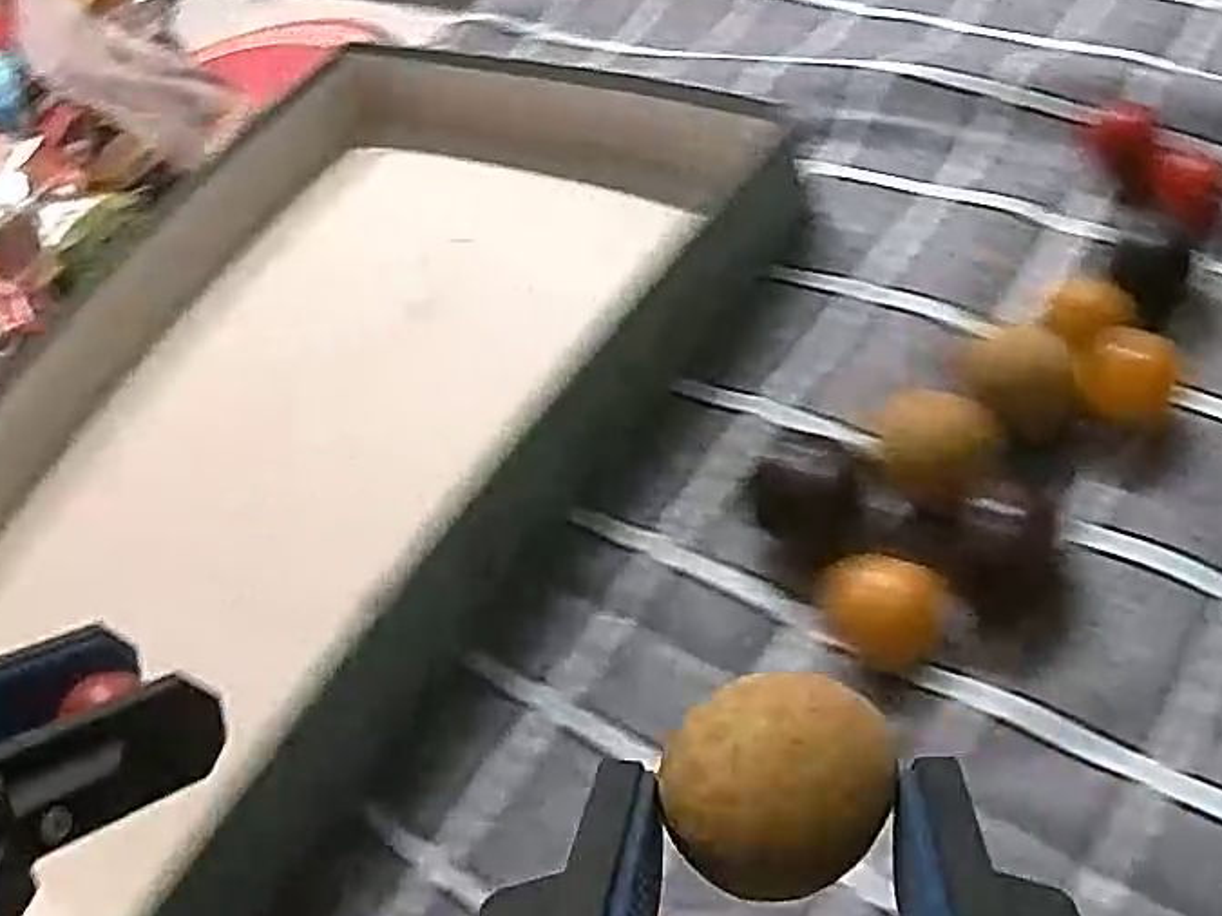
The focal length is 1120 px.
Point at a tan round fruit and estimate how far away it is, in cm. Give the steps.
Pixel: (782, 772)
Endpoints: (659, 787), (895, 787)
Size in pixels = 895 − 659 = 236 px
True size ≈ 2.5 cm
Depth = focal length × true size ÷ size in pixels = 1120 × 2.5 ÷ 236 = 11.9 cm
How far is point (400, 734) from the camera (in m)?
0.24
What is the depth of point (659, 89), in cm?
30.2
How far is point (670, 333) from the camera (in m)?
0.26
